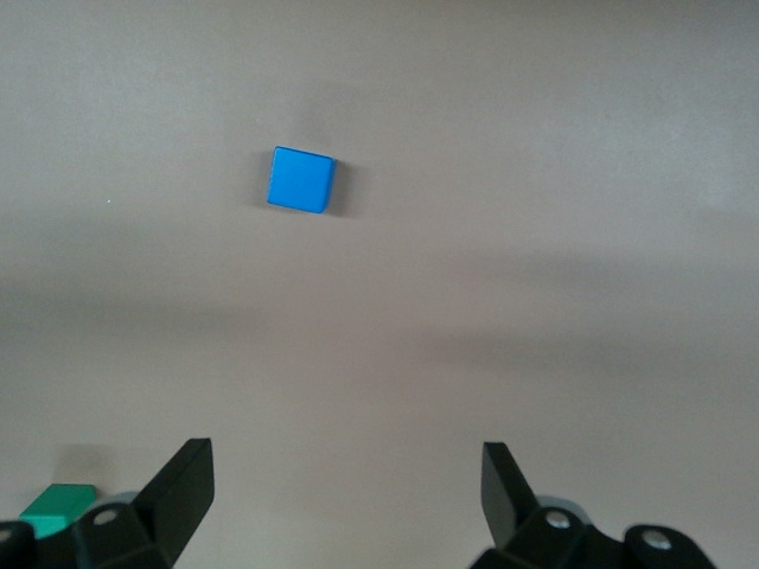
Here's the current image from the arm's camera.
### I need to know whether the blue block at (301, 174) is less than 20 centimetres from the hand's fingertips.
No

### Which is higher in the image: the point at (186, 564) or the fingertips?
The fingertips

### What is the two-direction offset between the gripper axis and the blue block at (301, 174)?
Left by 5.5 centimetres, up by 12.7 centimetres

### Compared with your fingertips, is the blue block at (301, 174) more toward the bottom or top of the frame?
Top

